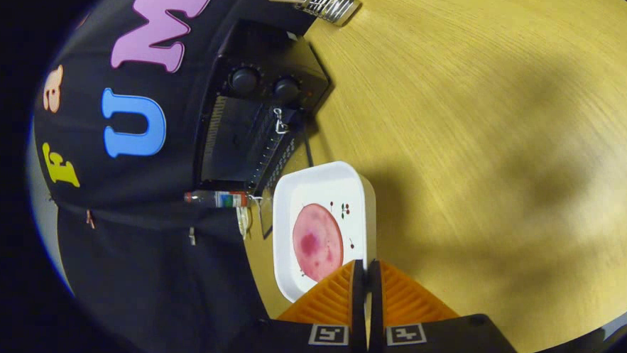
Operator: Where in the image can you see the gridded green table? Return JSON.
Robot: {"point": null}
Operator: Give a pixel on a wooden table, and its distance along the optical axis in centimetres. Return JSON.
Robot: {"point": [513, 140], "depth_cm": 12.4}
